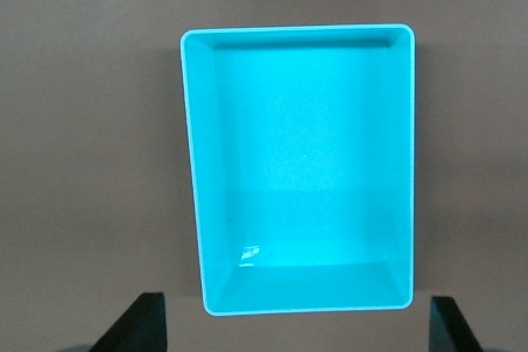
the bin at pixel 195,164 z-depth:
48.7cm.
the bin at pixel 195,164 sideways distance from gripper:
Left by 13.3cm.
